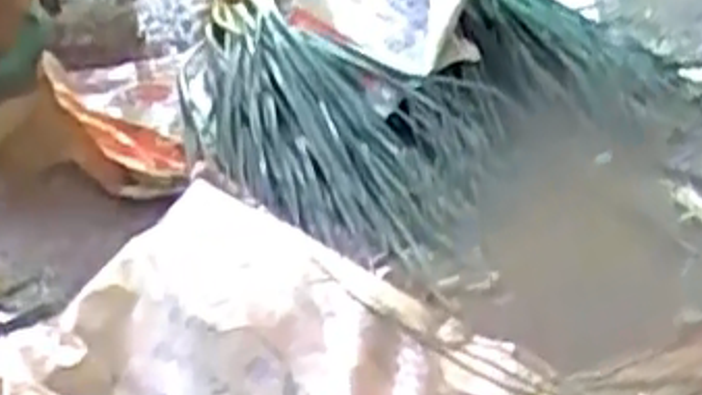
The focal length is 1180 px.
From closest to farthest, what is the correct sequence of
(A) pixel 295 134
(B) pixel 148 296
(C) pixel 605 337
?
(B) pixel 148 296 < (C) pixel 605 337 < (A) pixel 295 134

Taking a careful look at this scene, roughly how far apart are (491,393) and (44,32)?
0.847m

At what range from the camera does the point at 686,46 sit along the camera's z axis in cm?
214.7

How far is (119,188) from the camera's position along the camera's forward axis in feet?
4.947

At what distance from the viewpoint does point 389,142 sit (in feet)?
5.373

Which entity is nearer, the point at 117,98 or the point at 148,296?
the point at 148,296

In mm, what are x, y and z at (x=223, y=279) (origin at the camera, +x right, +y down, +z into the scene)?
(-126, 81, 1175)

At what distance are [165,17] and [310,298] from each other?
0.821 metres

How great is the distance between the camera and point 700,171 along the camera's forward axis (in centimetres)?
168.7

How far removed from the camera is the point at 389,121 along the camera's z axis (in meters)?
1.656

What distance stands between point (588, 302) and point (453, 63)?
48.1 centimetres

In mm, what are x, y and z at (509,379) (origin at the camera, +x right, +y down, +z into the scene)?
(163, 187, 1208)

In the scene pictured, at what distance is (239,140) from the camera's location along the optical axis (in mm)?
1661

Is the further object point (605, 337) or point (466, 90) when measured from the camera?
point (466, 90)

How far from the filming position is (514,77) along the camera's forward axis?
1756 millimetres

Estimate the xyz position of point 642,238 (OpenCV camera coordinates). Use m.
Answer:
(0.386, 0.054, 1.546)

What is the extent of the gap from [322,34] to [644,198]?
518mm

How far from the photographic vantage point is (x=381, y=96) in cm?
169.3

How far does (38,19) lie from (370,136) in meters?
0.488

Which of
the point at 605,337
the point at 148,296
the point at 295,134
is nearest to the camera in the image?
the point at 148,296

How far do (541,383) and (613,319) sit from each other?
0.935 ft

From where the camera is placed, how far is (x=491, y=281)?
145.9 cm

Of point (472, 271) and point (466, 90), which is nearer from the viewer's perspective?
point (472, 271)
